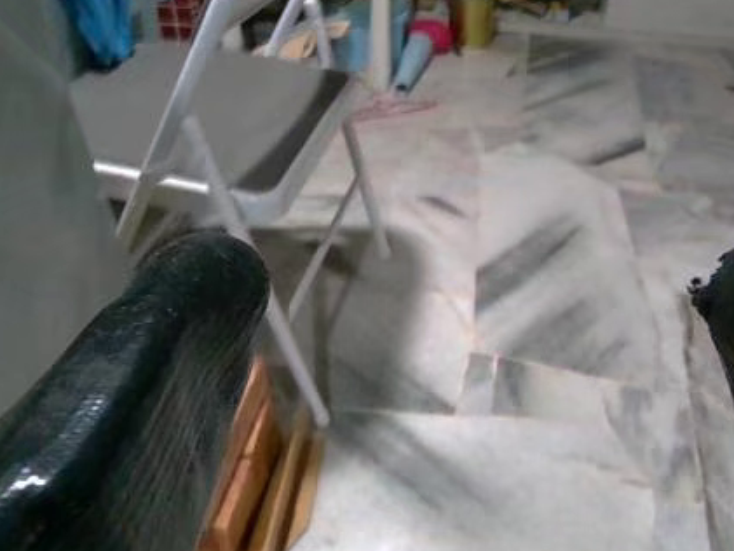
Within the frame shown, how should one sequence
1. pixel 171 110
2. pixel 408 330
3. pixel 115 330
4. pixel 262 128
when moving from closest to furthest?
1. pixel 115 330
2. pixel 171 110
3. pixel 262 128
4. pixel 408 330

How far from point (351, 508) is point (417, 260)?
1.691 ft

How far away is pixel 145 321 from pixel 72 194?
0.630 metres

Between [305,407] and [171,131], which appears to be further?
[305,407]

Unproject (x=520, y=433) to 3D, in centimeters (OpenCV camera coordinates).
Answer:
(22.7, 23.1, 103.3)

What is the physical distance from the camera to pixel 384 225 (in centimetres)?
140.5

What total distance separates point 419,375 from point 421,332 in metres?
0.095

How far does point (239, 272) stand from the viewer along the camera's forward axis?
0.097 metres

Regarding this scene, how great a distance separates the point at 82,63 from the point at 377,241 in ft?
1.861

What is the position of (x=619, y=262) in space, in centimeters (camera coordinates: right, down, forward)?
(48.5, -2.5, 131.6)

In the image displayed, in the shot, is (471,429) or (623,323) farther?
(623,323)

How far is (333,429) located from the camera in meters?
1.045

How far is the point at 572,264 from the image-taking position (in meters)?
1.313

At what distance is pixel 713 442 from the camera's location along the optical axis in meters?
1.011

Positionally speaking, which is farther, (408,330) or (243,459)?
(408,330)

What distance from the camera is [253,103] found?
97.0cm

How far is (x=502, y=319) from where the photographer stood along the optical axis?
1.205 metres

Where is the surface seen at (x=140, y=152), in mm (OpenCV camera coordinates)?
(-264, -145, 851)

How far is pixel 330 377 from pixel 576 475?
0.394 meters

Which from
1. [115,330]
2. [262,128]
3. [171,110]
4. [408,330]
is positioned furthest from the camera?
[408,330]

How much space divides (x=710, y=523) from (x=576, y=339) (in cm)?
35.5

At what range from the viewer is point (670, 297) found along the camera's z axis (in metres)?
1.244

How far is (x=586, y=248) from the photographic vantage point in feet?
4.425
